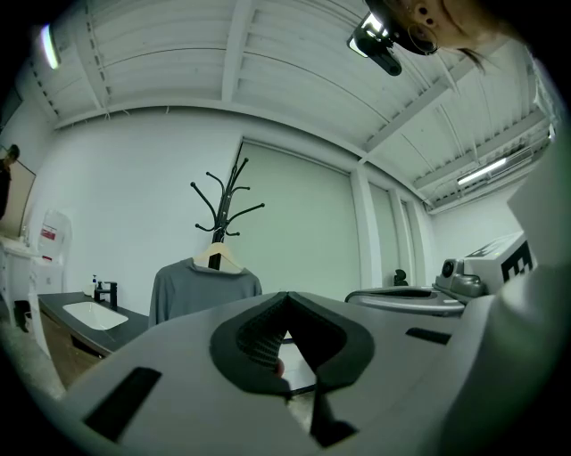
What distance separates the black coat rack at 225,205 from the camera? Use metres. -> Around 0.643m.
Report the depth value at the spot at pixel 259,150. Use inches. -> Around 56.6in.
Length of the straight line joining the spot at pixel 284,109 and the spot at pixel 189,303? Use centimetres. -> Around 193.6cm.
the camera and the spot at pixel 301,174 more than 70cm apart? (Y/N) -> Y.
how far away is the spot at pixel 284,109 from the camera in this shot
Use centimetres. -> Around 130.0cm.
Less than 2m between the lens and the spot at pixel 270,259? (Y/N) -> Y.
